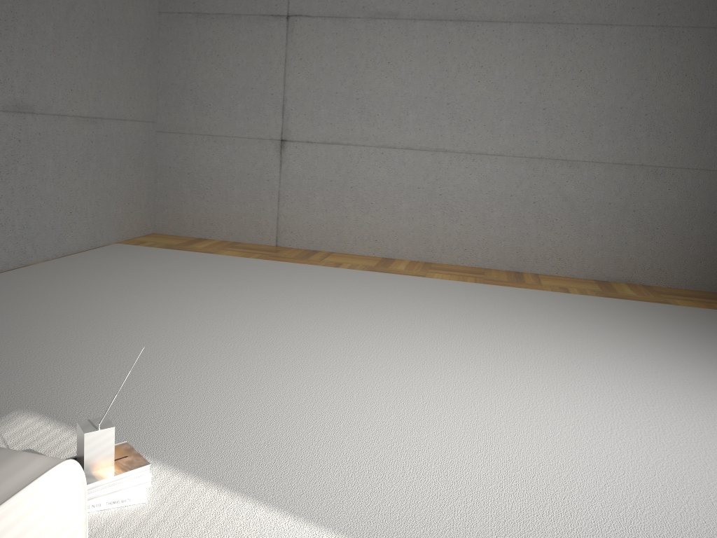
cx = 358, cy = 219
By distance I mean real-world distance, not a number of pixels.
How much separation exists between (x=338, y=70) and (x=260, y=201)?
1546 mm

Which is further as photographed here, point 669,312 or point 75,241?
point 75,241

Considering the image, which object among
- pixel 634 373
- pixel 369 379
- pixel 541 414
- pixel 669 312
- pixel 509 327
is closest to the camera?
pixel 541 414

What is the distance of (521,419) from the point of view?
2.69 meters

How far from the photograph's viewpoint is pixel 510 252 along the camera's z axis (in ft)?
19.4

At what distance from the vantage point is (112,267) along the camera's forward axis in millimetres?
4970

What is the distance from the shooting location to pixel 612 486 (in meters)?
2.20

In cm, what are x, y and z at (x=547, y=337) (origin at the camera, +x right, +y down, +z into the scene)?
(119, 74, 390)

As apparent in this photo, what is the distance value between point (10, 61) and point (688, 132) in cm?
556

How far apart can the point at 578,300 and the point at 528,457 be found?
2788 millimetres

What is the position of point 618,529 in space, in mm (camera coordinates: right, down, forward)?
(818, 974, 1947)

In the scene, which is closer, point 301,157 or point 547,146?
point 547,146

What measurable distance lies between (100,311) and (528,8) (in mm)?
4405

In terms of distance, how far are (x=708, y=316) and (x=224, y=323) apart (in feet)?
11.8

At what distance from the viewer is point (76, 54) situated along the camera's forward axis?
205 inches

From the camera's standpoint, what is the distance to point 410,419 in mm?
2615

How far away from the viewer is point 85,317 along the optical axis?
368 centimetres

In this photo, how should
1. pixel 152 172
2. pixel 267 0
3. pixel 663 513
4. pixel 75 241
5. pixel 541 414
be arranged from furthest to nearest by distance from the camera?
1. pixel 152 172
2. pixel 267 0
3. pixel 75 241
4. pixel 541 414
5. pixel 663 513

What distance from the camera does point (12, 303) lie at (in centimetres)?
385

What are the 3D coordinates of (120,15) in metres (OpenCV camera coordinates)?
(-2.21, -1.90, 5.75)

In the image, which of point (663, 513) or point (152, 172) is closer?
point (663, 513)

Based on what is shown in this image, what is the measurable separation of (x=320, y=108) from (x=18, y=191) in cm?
278

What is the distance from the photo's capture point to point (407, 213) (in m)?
6.09
